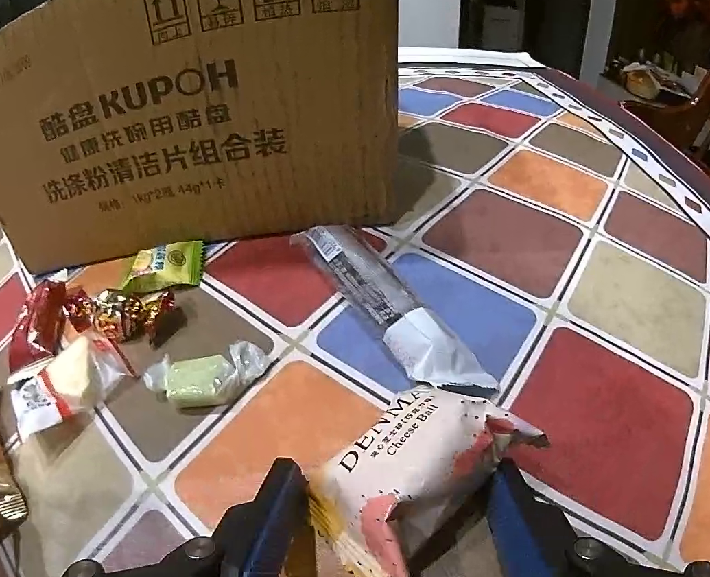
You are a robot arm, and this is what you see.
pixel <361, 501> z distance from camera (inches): 3.5
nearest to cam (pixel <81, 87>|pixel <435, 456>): pixel <435, 456>
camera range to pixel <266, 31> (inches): 5.5
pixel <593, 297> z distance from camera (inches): 6.7
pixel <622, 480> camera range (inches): 4.3
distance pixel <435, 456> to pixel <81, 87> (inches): 7.9
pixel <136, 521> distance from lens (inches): 4.4
